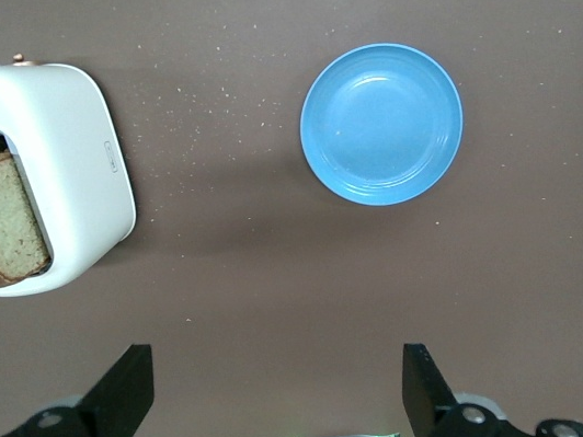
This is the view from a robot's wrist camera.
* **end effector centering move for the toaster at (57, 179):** Left: 22.4cm, up: 5.5cm
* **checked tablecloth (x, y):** Not in this picture
